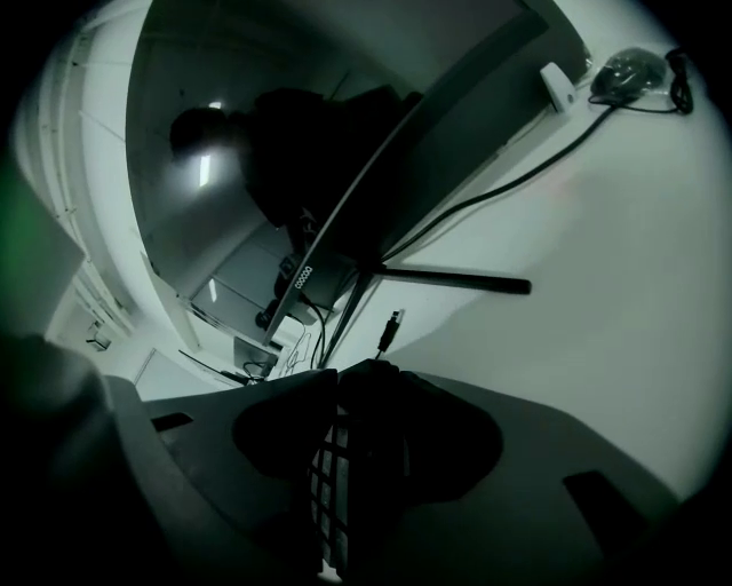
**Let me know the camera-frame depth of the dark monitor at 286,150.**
10 centimeters

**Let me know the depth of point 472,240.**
15 centimeters

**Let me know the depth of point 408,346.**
16 centimeters

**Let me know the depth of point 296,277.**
19 centimeters

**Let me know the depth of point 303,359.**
44 centimeters

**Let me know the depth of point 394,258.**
28 centimeters

